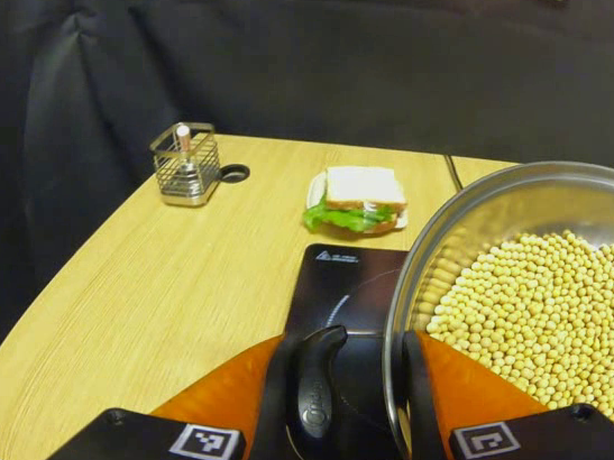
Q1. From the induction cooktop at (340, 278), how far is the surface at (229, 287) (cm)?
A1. 13.0 centimeters

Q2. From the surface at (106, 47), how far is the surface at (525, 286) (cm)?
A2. 84.6 centimeters

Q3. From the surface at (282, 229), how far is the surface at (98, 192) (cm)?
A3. 49.4 centimeters

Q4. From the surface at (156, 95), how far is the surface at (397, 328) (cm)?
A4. 79.6 centimeters

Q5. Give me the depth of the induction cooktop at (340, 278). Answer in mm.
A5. 353 millimeters

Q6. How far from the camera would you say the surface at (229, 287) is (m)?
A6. 0.398 meters

